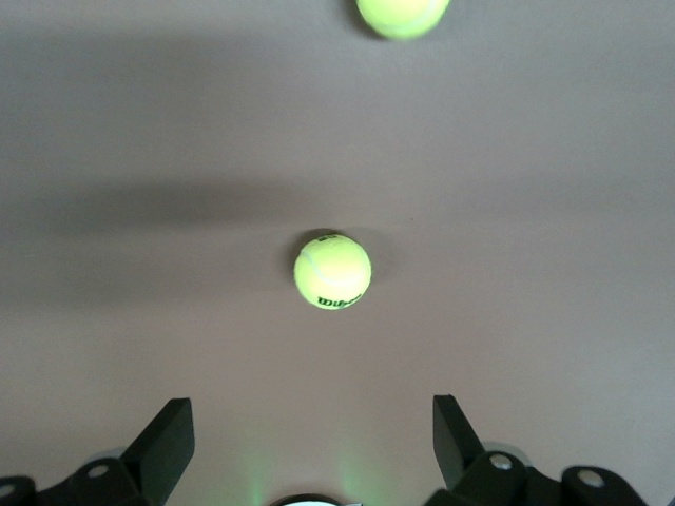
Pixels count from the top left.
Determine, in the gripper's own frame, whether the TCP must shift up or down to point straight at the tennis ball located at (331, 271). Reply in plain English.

In the gripper frame, the vertical direction toward the tennis ball located at (331, 271) is up.

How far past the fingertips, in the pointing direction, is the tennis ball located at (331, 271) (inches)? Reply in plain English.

Measured along the approach axis, the fingertips are short of the tennis ball located at (331, 271) by 7.4 inches.

